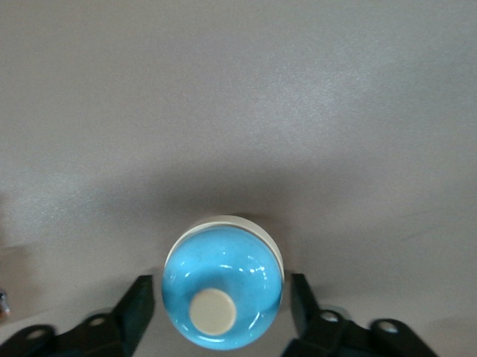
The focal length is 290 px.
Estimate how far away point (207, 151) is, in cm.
15.4
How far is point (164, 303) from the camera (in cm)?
13.4
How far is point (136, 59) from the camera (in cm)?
15.1
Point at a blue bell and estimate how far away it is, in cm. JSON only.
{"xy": [222, 282], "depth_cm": 12.2}
